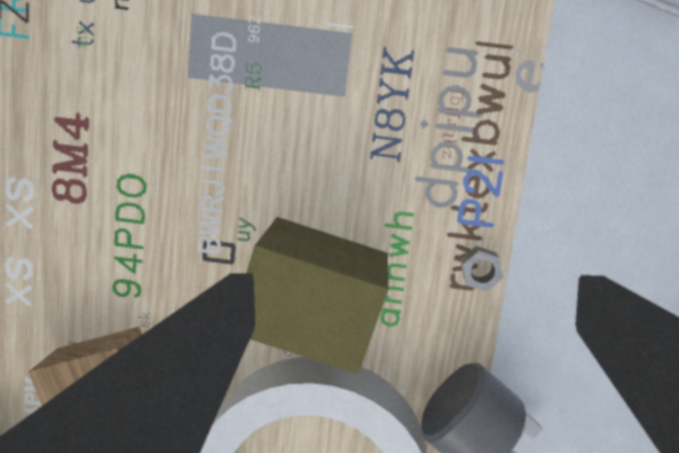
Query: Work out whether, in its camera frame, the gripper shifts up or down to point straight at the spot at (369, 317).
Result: down
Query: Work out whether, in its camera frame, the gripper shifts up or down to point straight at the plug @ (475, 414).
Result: down
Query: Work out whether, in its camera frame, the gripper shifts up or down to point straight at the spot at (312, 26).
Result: up
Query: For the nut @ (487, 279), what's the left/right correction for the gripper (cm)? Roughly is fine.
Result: 4 to the right
